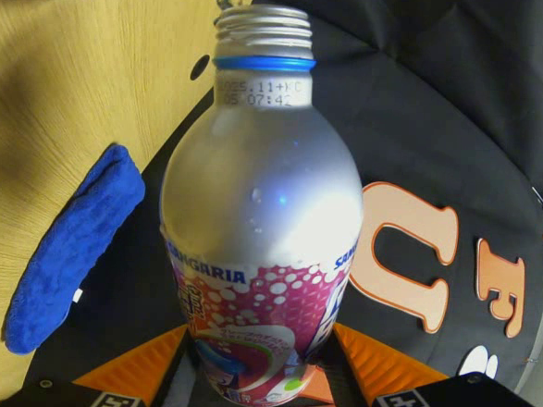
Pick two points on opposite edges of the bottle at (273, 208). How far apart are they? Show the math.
Physical size ≈ 5.9 cm
Endpoints: (163, 182), (360, 229)
Size in pixels = sqrt((360 - 163)^2 + (229 - 182)^2) = 203 px
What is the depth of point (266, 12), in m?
0.068
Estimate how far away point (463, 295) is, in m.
0.560
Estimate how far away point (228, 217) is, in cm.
7.3
